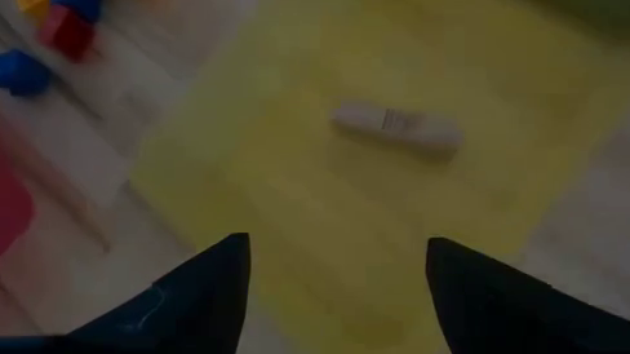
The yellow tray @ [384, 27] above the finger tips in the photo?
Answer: yes
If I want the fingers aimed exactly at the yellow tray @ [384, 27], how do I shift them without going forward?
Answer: right by 44 mm, up by 51 mm
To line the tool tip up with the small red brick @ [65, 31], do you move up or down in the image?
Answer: up
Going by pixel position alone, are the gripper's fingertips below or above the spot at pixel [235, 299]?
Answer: above
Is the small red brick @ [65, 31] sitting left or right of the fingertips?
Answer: left
